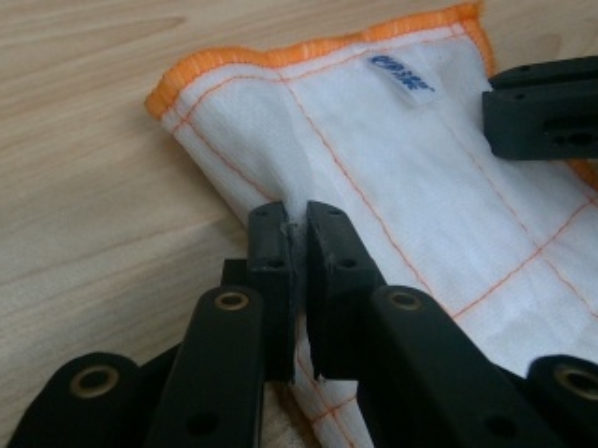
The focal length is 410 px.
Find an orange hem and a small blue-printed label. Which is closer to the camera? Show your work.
Orange hem: pixel (208, 60), depth ≈ 9.9 cm
Small blue-printed label: pixel (417, 84), depth ≈ 13.8 cm
Comparison: 9.9 < 13.8
Closer: orange hem
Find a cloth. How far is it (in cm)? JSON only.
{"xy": [333, 120], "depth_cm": 12.2}
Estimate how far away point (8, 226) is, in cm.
10.4
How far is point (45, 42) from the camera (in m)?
0.129
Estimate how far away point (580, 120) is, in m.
0.109
